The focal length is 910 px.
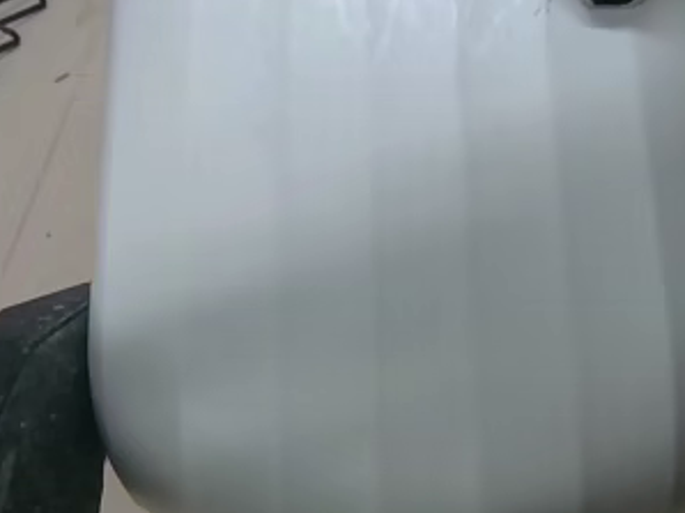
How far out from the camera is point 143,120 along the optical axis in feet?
0.28

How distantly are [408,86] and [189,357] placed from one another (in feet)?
0.10

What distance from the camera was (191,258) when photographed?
3.13 inches

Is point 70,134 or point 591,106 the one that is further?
point 70,134

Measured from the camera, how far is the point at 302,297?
77 millimetres

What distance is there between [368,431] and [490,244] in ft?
0.06

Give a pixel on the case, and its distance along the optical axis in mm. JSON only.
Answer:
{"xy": [419, 270], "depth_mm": 77}

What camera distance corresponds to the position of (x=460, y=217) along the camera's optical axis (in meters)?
0.08

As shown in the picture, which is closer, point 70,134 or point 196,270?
point 196,270

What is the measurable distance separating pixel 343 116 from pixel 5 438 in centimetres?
3.9

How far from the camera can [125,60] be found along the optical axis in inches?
3.51

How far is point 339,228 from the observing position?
78 millimetres

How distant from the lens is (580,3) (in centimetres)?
8.2

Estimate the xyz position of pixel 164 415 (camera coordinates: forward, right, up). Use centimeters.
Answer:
(7.8, -1.5, -1.4)

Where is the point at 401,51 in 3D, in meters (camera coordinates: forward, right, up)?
(0.083, 0.005, 0.019)

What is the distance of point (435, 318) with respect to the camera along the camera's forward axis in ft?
0.25
